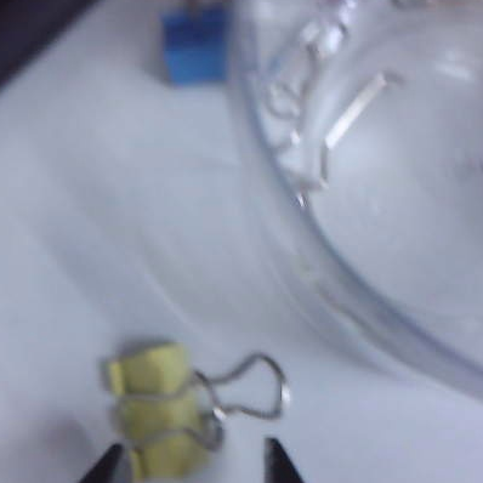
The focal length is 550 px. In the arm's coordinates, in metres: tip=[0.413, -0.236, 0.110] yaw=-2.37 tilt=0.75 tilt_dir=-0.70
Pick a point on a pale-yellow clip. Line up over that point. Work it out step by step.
Pale-yellow clip: at (159, 413)
Going straight down, the gripper lands at: (221, 437)
Offset right in the picture ≈ -0.014 m
Offset up in the picture ≈ 0.005 m
Picture right, in the arm's axes = (cos(yaw), sin(yaw)) = (cos(-2.37), sin(-2.37)) = (-0.717, -0.697)
Picture up, in the arm's axes = (-sin(yaw), cos(yaw)) = (0.697, -0.717)
Move = offset right × picture right + offset up × picture up = -0.014 × (-0.717, -0.697) + 0.005 × (0.697, -0.717) = (0.014, 0.006) m
New position = tip + move = (0.413, -0.236) + (0.014, 0.006) = (0.427, -0.230) m
Length of the move = √(0.014² + 0.006²) = 0.015 m
Lined up before moving (within 0.02 m)? 0.015 < 0.02, so yes
